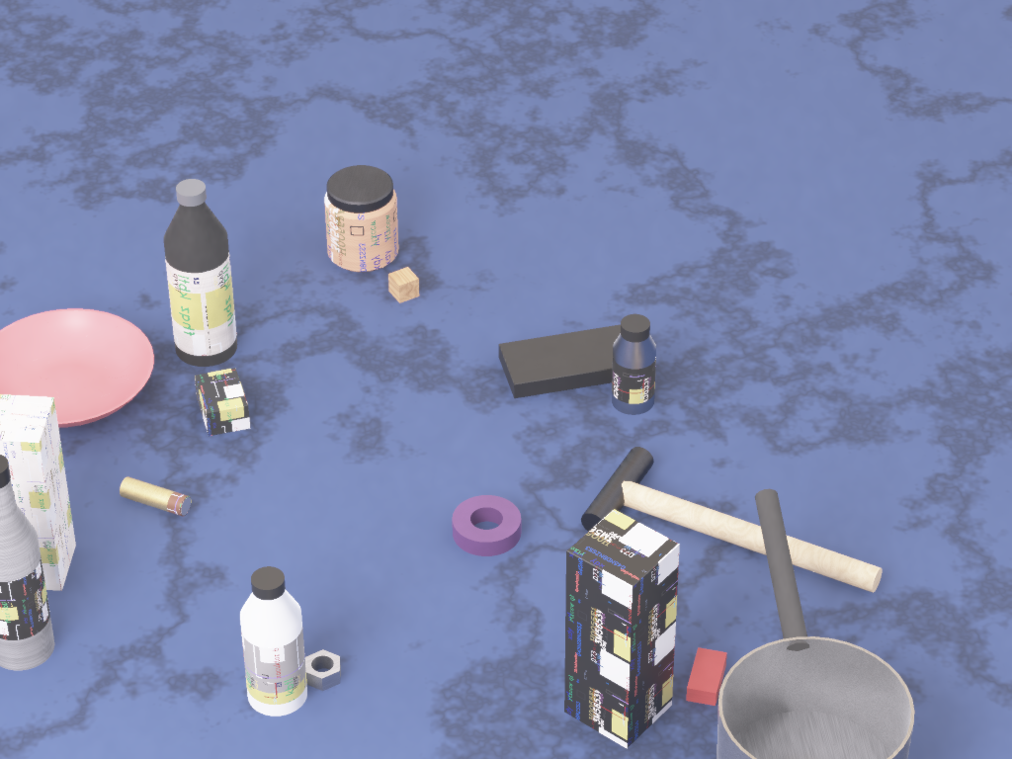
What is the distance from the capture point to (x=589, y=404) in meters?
2.839

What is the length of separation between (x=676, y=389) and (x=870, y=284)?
282 millimetres

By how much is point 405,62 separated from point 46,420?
94.6cm

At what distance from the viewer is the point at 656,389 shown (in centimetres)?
285.7

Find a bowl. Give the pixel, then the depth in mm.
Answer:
(75, 362), 2890 mm

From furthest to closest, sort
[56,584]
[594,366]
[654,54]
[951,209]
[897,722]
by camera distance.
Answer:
[654,54], [951,209], [594,366], [56,584], [897,722]

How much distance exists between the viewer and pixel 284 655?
246.1cm

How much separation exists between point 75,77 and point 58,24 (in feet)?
0.404

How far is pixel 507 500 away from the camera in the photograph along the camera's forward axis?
270.1 centimetres

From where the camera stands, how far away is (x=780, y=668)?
2.466 meters

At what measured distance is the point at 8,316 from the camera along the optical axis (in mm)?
2956

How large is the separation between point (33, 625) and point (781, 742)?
0.693 metres

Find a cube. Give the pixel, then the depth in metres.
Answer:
(403,285), 2.957 metres

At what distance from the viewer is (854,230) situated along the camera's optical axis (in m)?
3.064

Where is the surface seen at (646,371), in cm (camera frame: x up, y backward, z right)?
(0.9, -279.3, 14.3)

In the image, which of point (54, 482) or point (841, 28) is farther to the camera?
point (841, 28)

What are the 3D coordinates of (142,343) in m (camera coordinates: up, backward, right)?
(0.038, -2.869, -0.380)

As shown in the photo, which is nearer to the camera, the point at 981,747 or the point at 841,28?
the point at 981,747

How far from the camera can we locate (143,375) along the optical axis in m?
2.839
